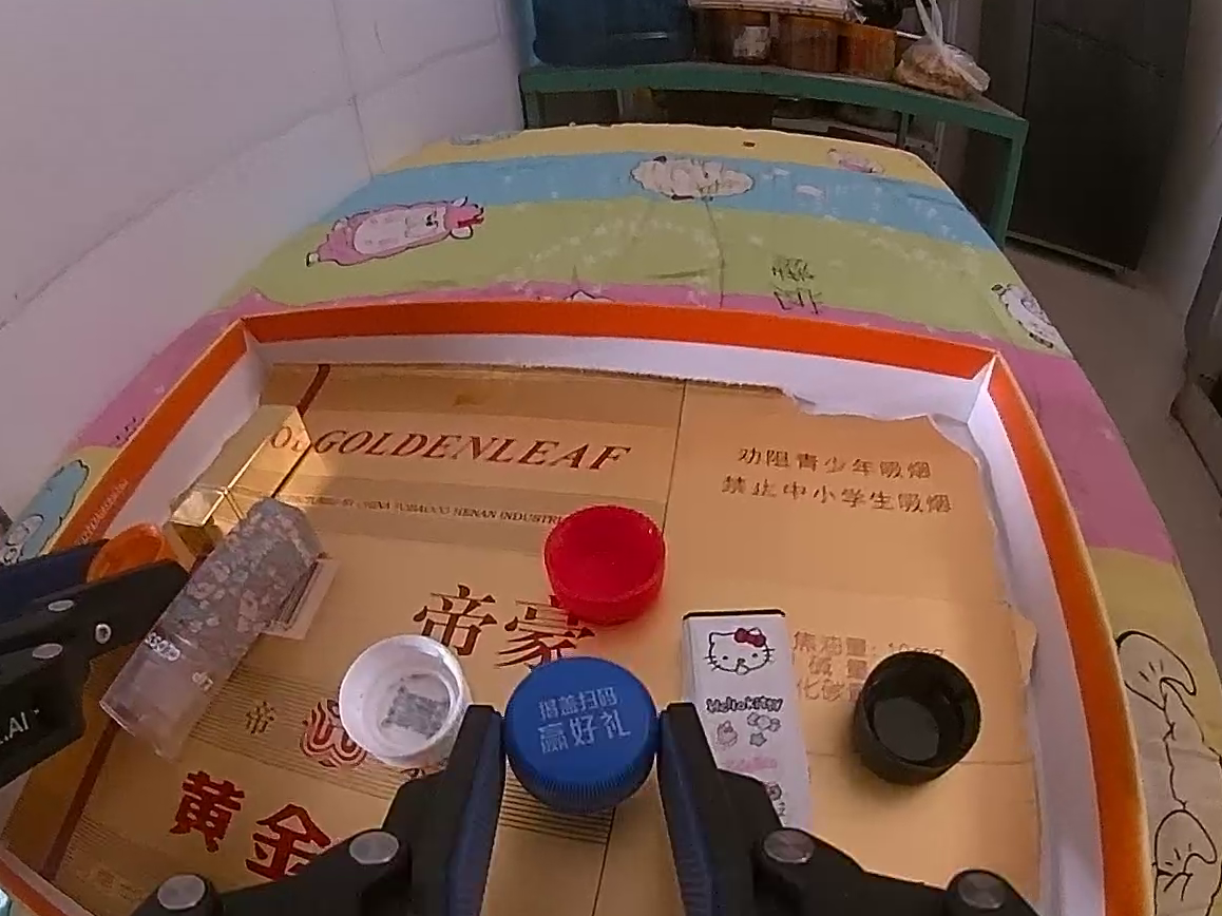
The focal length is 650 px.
Q: If you listed the objects in the order a Hebrew reader scans a line, which comes first, the red cap at [605, 554] or the black cap at [916, 706]?
A: the black cap
Q: With y measured downward from the top of the image, whose center has the higher y number, the black cap at [916, 706] or the red cap at [605, 554]?
A: the black cap
Q: Taking the top-left corner as the origin, which would have the maximum y pixel coordinate, the blue cap at [581, 730] or the red cap at [605, 554]?
A: the blue cap
Q: Suppose the red cap at [605, 554] was accidentally set down in the black cap at [916, 706]'s spot. To return it, should it go right or left in this view?
A: left
